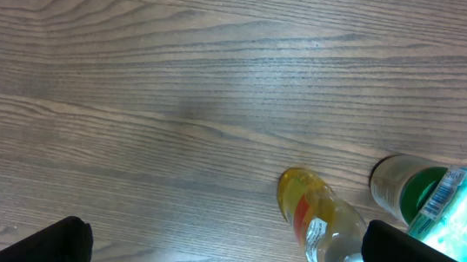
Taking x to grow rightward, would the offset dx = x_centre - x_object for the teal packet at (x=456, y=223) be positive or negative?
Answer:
negative
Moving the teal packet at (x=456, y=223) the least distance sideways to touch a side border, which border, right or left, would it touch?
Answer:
right
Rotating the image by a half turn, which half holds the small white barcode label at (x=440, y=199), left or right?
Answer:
left
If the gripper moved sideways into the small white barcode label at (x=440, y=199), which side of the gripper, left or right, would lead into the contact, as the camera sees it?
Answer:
right
